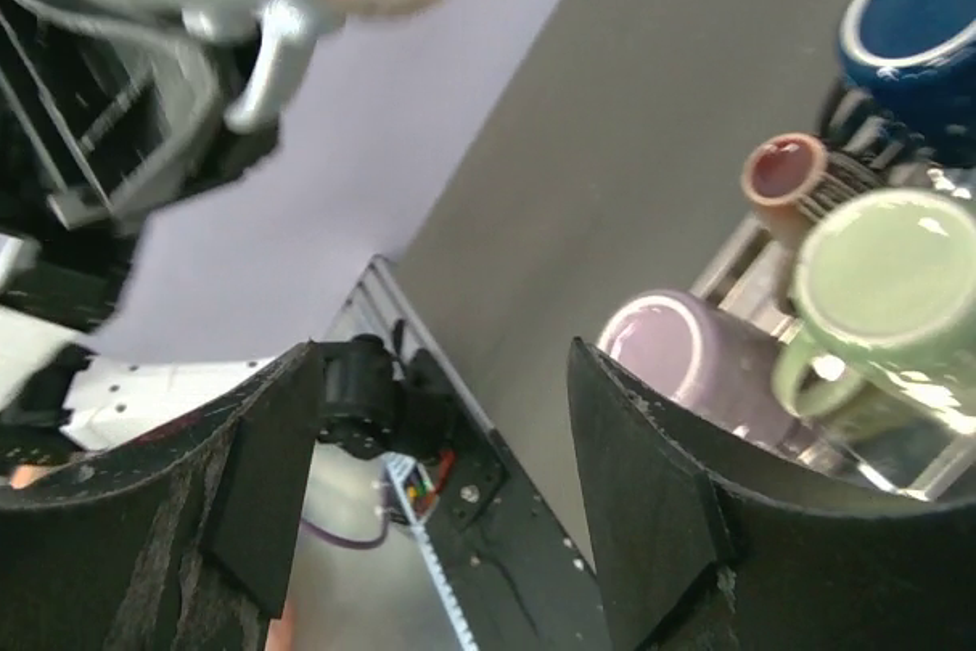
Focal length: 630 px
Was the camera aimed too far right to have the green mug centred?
no
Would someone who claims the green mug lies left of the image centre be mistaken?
yes
